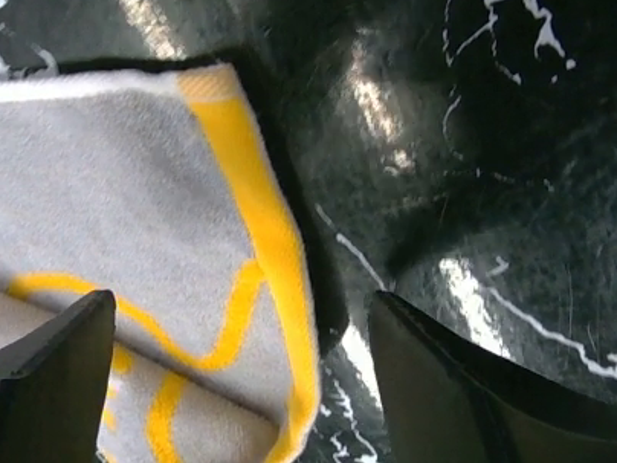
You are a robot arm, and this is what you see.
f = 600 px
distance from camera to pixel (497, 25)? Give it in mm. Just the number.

106

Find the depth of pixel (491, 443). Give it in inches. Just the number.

3.1

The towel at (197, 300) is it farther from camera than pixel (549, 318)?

yes

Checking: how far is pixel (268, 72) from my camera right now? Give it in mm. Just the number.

126

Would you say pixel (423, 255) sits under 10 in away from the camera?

yes

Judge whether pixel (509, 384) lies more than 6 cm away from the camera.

yes

